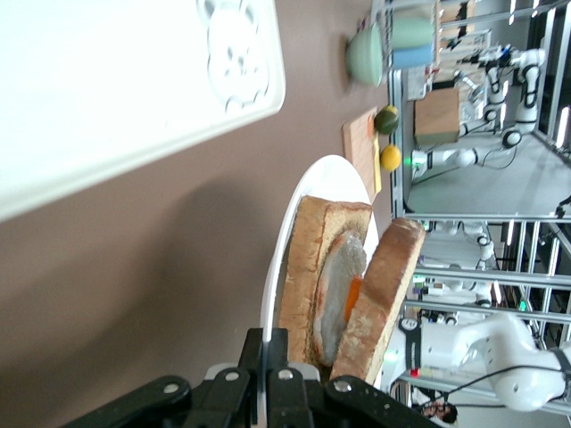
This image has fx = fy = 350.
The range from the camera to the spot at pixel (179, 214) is 25.2 centimeters.
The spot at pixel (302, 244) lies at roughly 18.5 centimeters from the camera.
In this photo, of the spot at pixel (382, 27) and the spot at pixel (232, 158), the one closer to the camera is the spot at pixel (232, 158).
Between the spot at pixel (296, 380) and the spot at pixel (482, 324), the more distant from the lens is the spot at pixel (482, 324).
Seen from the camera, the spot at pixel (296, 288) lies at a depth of 18.6 centimeters.
